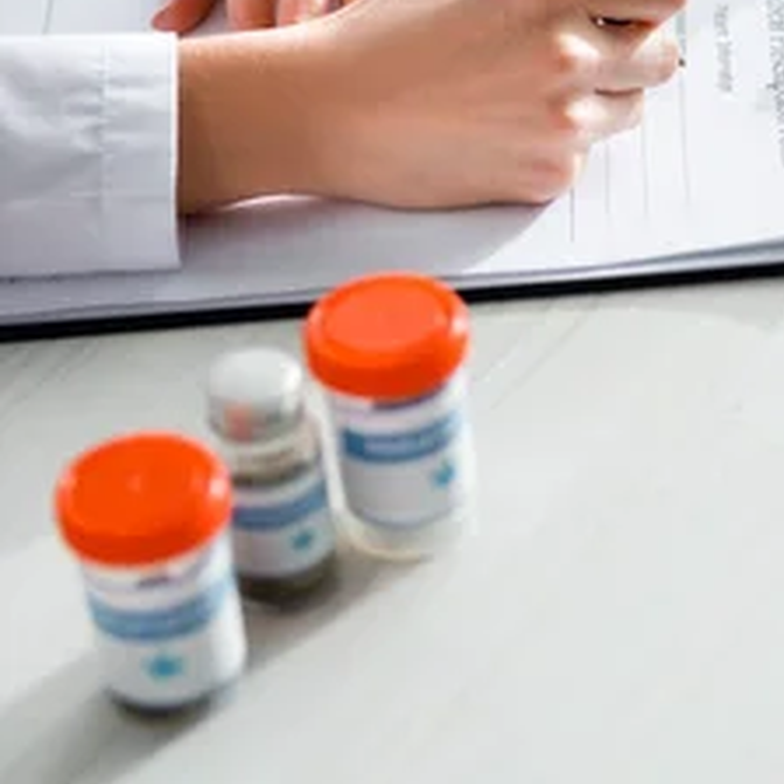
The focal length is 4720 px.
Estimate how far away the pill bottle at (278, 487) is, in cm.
129.5
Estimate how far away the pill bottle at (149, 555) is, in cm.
126.5
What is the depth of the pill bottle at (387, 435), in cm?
130.5
